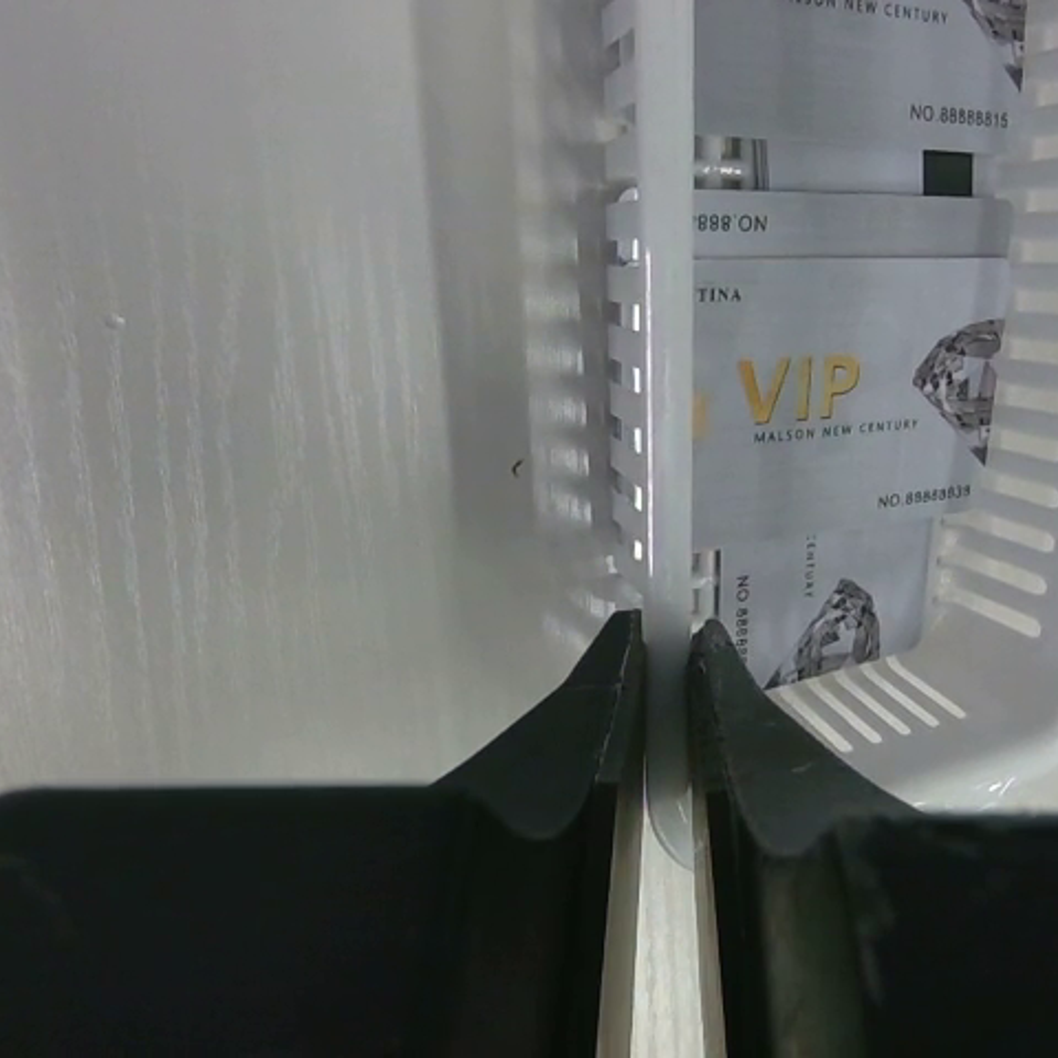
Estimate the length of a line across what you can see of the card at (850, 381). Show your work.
True span ≈ 5.3 cm
Edges: (850, 261), (850, 527)
Span in the image = 527 - 261 = 266 px
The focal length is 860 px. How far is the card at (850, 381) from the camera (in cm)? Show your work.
Depth = focal length × true span / span in the image = 860 × 5.3 / 266 = 17.1 cm
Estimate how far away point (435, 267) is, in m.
0.137
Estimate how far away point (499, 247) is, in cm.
14.0
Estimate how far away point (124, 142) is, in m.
0.116
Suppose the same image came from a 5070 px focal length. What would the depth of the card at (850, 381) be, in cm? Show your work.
Depth = focal length × true span / span in the image = 5070 × 5.3 / 266 = 101.0 cm
